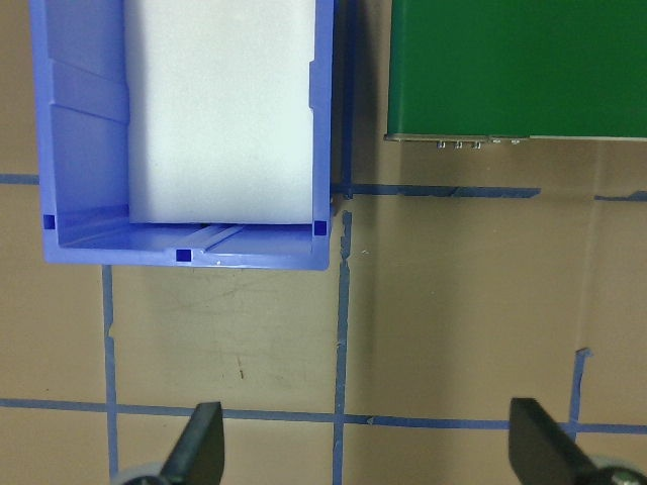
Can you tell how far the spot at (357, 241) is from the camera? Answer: 45.8 centimeters.
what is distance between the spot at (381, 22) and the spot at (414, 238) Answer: 20.2 centimeters.
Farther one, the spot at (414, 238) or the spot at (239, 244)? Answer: The spot at (414, 238).
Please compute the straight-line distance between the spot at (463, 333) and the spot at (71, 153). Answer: 38.0 centimeters.
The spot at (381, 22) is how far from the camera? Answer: 42.7 centimeters.
